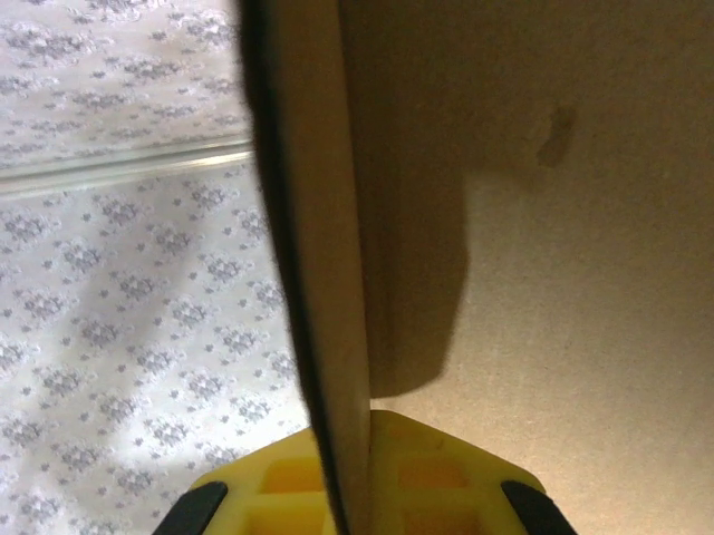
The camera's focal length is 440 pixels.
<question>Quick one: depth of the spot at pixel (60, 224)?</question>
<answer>0.632m</answer>
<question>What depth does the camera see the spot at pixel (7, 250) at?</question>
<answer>0.617m</answer>
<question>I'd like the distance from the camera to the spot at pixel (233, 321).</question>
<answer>0.690m</answer>
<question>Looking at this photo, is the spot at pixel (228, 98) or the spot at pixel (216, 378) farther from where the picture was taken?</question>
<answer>the spot at pixel (216, 378)</answer>
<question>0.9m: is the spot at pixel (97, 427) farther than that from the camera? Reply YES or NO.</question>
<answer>NO</answer>
